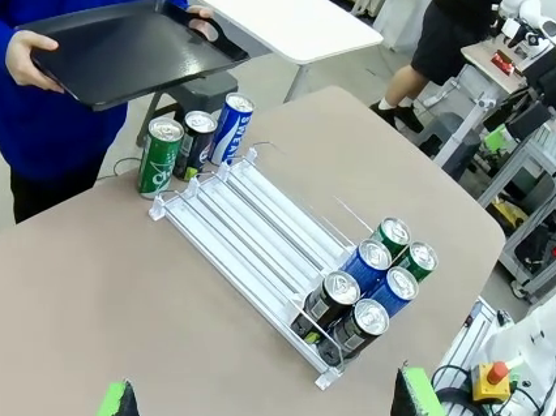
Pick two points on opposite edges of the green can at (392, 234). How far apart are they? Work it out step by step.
Real size ≈ 5.0 cm
Edges: (381, 224), (406, 247)
Size in pixels = √((406 − 381)² + (247 − 224)²) = 34 px
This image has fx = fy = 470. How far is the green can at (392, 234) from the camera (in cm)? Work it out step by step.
Distance from the camera = focal length × real size / size in pixels = 470 × 5.0 / 34 = 69.1 cm
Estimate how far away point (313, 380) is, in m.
0.656
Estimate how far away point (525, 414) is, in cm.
87.9
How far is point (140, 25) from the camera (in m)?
0.801
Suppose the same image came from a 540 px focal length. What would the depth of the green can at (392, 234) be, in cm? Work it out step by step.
Distance from the camera = focal length × real size / size in pixels = 540 × 5.0 / 34 = 79.4 cm
